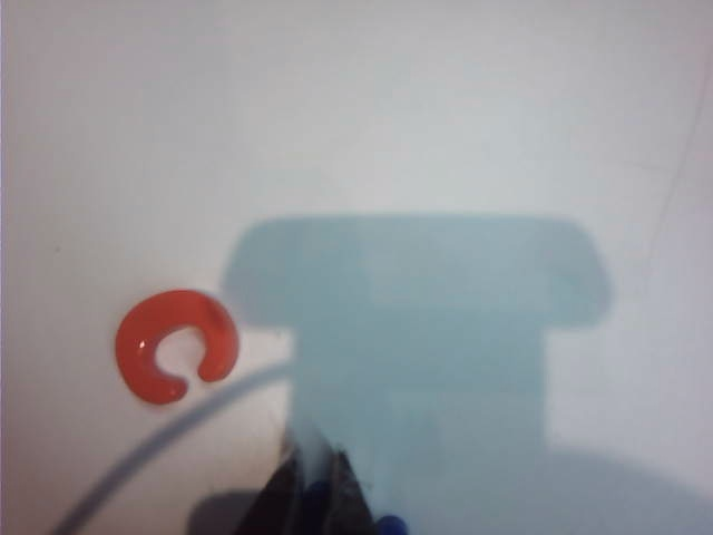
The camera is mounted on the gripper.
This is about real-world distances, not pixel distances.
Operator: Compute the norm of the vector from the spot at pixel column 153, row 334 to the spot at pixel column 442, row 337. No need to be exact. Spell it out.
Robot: two inches
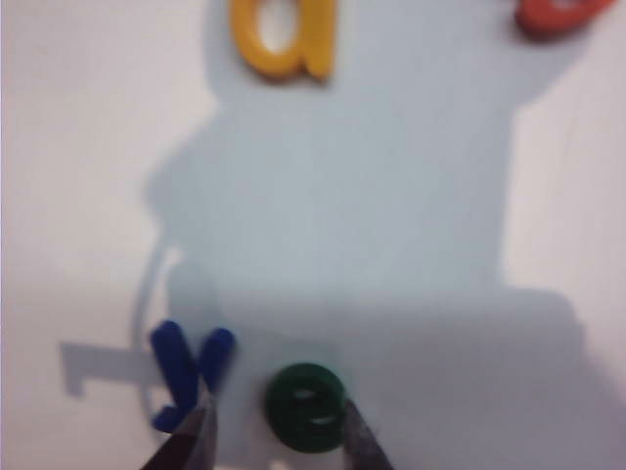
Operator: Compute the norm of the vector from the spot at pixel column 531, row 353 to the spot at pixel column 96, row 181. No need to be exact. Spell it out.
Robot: five inches
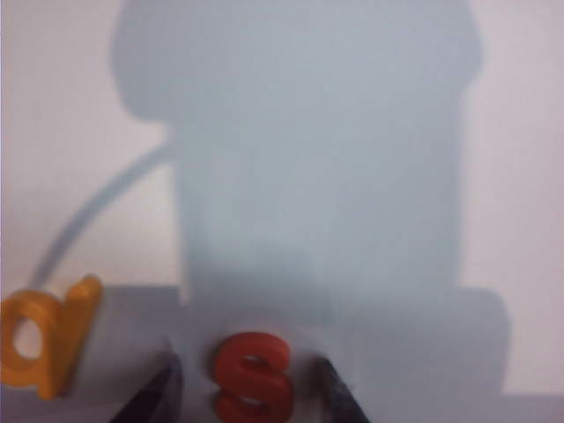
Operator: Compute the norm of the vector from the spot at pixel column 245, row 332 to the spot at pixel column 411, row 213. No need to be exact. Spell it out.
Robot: two inches
